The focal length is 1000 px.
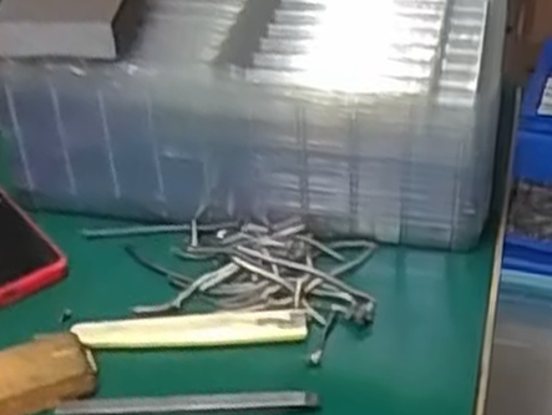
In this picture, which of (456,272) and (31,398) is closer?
(31,398)

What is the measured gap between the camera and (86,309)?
1.814 feet

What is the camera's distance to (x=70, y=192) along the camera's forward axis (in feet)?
1.93

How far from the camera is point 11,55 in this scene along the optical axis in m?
0.54

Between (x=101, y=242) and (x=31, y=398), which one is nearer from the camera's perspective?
(x=31, y=398)

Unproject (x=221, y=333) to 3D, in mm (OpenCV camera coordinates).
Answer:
(-28, 65, 514)

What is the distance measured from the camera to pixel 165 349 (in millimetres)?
515

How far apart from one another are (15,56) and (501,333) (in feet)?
1.67

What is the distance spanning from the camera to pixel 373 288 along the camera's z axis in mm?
565

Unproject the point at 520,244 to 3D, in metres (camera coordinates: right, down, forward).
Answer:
(0.347, 0.053, 1.428)

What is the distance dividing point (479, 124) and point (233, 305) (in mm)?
158

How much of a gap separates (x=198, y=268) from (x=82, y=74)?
12.4cm

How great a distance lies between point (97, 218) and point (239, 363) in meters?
0.14

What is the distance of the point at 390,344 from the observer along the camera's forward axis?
0.58m

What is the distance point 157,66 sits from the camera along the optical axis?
20.83 inches

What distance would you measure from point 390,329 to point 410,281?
3.4 cm

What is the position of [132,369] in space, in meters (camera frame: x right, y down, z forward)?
(-0.075, 0.084, 0.520)

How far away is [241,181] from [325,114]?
71 millimetres

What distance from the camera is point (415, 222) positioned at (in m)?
0.56

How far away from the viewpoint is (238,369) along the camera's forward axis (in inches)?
20.58
